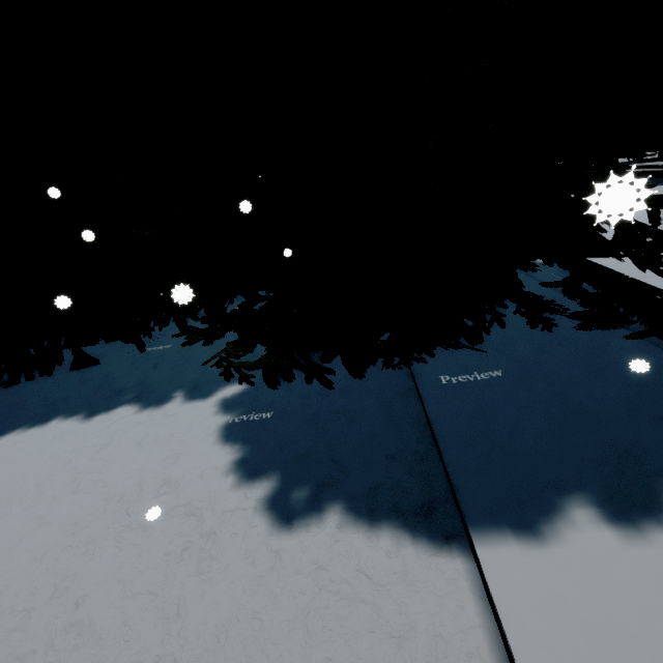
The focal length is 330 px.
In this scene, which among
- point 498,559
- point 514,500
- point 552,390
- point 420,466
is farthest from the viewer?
point 552,390

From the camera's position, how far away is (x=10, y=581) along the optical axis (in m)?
2.55

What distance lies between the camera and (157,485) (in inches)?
125

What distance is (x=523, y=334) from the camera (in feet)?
13.5

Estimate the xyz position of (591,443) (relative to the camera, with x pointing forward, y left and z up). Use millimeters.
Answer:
(2529, -1980, -858)

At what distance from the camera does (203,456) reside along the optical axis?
134 inches

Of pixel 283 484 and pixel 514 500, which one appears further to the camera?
pixel 283 484

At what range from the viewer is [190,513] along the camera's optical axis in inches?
111

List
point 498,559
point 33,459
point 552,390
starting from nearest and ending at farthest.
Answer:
point 498,559 < point 552,390 < point 33,459

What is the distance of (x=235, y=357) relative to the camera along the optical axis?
217 centimetres

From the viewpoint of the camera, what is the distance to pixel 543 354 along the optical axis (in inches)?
144

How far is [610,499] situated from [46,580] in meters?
4.04

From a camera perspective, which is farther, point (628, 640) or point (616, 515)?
point (616, 515)

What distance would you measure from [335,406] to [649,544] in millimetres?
2595

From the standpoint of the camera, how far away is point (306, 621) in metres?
1.96

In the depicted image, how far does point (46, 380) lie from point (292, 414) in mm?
5251

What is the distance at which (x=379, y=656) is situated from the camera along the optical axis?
176 centimetres

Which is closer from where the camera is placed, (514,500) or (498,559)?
(498,559)

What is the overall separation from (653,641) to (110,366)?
23.6 feet

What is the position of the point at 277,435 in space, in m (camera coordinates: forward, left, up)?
(3.49, 0.57, -1.10)

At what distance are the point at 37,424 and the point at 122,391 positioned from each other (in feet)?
3.56

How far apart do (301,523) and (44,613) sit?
183cm

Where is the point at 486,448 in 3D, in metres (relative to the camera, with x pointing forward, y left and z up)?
(2.68, -1.25, -0.94)
